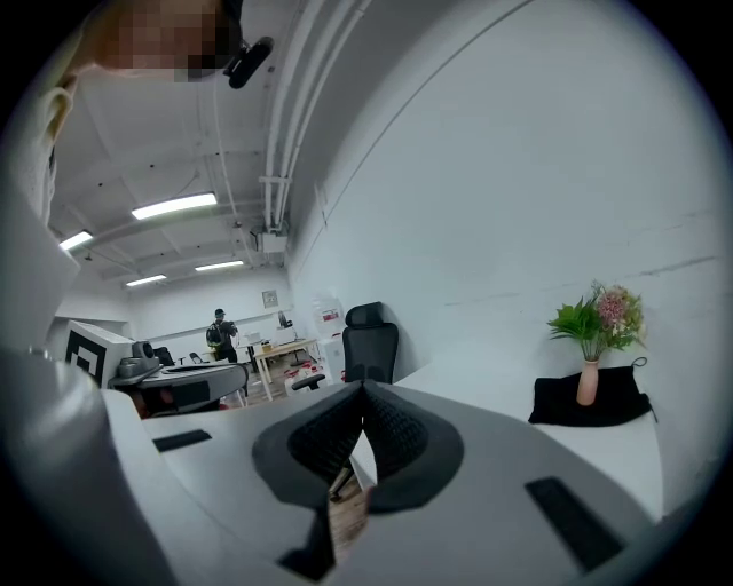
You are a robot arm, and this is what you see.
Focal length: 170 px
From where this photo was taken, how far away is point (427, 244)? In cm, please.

76.3

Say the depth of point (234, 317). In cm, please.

415.4

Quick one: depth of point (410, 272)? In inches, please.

34.9

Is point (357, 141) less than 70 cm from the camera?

No.

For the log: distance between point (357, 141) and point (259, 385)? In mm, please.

3738

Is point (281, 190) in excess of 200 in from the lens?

No.

